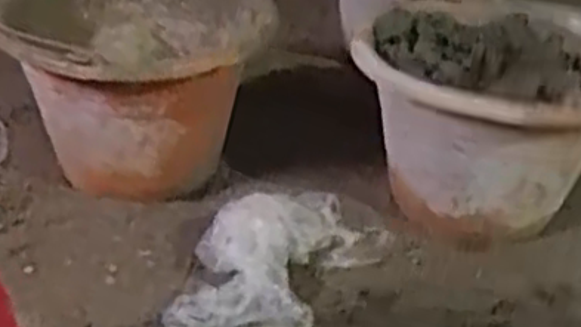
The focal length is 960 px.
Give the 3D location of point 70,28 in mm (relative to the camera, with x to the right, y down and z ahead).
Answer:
(-214, -131, 934)

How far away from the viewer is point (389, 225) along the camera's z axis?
2.874 ft

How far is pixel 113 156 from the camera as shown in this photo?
0.85m

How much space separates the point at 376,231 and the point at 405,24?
0.19 m

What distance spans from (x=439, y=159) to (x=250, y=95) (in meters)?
0.39

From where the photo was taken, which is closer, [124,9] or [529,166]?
[529,166]

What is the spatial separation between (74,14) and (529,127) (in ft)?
1.50

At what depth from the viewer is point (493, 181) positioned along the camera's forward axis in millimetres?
813

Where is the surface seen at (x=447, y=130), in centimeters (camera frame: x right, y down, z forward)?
(12.8, -2.6, 78.8)

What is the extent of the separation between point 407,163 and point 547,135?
132mm

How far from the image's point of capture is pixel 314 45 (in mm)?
1171

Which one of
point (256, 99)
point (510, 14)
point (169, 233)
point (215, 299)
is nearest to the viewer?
point (215, 299)

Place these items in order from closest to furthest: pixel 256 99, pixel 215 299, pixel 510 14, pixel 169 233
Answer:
pixel 215 299 < pixel 169 233 < pixel 510 14 < pixel 256 99

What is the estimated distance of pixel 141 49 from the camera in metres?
0.91

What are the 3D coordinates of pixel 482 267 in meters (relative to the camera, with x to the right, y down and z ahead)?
(0.168, 0.090, 0.837)

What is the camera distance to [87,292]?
2.617 ft

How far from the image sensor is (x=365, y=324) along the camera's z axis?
76.6 centimetres

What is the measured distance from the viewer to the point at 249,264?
77.5 cm

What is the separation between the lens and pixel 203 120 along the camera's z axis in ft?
2.73

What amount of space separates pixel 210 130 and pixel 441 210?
217 millimetres

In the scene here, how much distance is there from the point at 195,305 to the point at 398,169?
22.8 centimetres

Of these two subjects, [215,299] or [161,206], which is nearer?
[215,299]

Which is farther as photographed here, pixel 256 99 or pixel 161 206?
pixel 256 99
